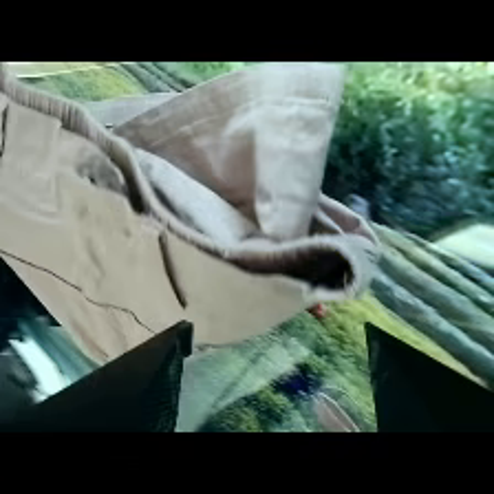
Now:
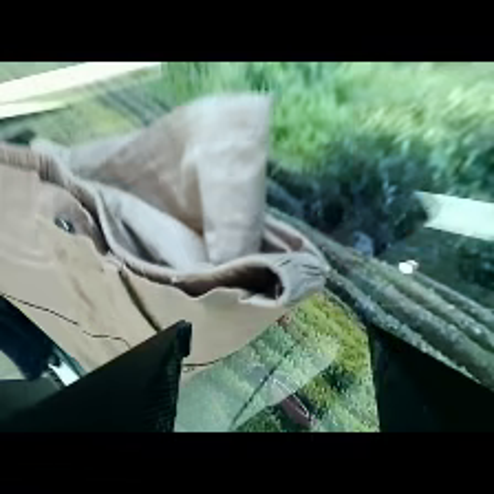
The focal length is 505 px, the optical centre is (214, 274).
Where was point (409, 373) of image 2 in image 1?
on the gripper
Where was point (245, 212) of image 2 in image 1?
[306, 185]
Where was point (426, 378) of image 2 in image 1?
on the gripper
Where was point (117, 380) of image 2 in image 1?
on the gripper
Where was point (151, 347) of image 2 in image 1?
on the gripper
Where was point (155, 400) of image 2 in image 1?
on the gripper
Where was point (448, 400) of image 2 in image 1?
on the gripper
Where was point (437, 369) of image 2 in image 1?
on the gripper
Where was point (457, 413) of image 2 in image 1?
on the gripper
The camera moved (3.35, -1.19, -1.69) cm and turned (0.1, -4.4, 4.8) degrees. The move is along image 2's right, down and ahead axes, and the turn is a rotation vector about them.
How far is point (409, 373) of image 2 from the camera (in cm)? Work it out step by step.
Match in image 1: it moves with the camera, so can't triangulate
Depth: about 12.7 cm
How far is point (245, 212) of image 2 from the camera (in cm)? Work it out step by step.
Match in image 1: (306, 185)
Lens distortion: small
Corrected for the turn = (306, 185) rotated by (-0.1, 4.4, -4.8) degrees = (339, 175)
Parallax in x = 339 - 245 = 94 px
Pixels from centre = 339 - 214 = 125 px
Depth = (focal length * move right - pixels from centre * move ahead) / parallax = (505 * 3.35 - 125 * (-1.69)) / 94 = (1691.75 - (-211.25)) / 94 = 1903 / 94 = 20.2 cm
